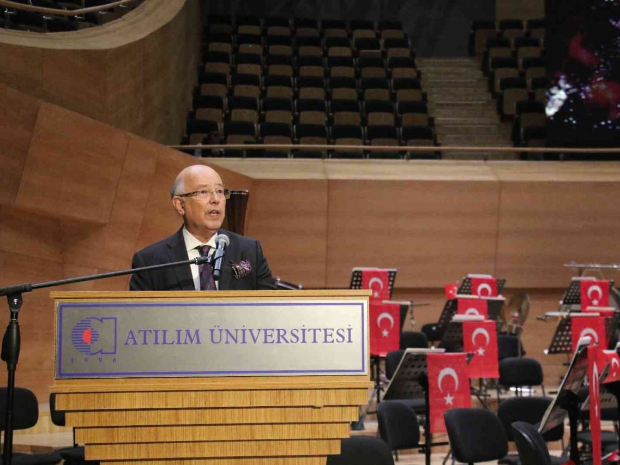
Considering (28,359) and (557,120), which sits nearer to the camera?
(28,359)

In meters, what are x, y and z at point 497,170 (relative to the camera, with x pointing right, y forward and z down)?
(2.39, 22.83, -0.78)

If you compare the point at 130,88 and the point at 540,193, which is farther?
the point at 540,193

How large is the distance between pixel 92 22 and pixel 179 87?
646 centimetres

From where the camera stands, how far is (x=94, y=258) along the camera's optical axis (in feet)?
47.6

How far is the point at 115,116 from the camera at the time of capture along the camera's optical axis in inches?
648

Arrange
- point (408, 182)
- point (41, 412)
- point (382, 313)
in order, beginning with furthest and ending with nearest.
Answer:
point (408, 182), point (382, 313), point (41, 412)

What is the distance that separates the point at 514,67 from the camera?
27.6 m

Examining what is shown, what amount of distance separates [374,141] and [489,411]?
13582mm

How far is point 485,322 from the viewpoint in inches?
560

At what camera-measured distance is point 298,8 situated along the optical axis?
32408 millimetres

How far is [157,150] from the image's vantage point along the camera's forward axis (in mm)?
15751

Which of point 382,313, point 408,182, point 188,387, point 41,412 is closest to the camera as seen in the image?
point 188,387

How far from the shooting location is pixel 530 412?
10867mm

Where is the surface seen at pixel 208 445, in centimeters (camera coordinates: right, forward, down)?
(-26, 455, 54)

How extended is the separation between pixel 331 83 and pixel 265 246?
174 inches

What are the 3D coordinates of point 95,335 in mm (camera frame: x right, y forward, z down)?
(-540, 4511, 259)

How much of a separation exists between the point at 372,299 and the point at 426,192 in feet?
16.3

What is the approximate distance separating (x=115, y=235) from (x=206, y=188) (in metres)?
9.46

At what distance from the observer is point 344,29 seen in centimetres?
2987

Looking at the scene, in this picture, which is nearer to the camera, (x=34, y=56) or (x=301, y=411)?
(x=301, y=411)

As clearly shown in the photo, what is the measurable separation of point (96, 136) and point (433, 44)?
747 inches

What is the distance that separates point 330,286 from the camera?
22218mm
